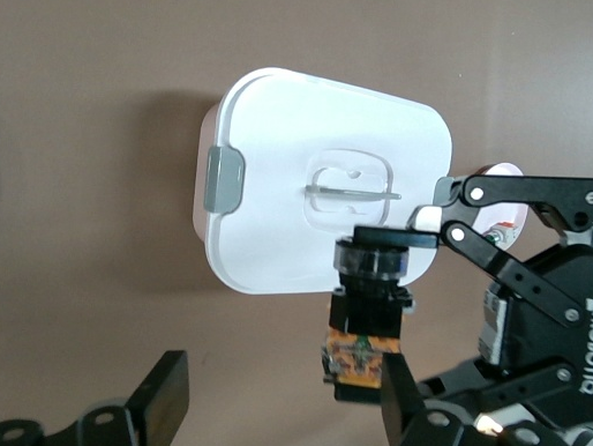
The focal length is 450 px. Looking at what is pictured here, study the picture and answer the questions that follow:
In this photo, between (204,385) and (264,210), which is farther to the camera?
(204,385)

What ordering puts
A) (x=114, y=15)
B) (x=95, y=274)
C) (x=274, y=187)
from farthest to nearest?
(x=95, y=274)
(x=114, y=15)
(x=274, y=187)

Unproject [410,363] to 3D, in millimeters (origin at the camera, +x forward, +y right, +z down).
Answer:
(846, 217, 266)

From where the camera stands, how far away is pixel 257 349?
0.68 metres

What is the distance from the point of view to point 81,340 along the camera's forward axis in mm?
552

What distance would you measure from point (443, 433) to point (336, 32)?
0.63 meters

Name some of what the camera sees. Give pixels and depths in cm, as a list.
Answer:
- switch (362, 351): 18.0 cm

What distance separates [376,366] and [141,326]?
0.47 metres

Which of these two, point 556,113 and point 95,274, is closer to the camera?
point 95,274

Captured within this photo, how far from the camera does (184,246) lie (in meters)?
0.59

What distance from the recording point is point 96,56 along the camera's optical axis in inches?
19.95

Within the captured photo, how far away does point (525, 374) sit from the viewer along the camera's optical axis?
17.3cm

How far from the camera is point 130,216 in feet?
1.82

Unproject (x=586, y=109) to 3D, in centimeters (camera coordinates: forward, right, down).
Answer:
(99.3, 66.7, -26.2)

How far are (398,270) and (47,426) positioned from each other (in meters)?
0.55

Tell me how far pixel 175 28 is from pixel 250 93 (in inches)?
7.10

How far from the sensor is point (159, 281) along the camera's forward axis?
1.925 feet

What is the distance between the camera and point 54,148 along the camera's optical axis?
1.651 ft
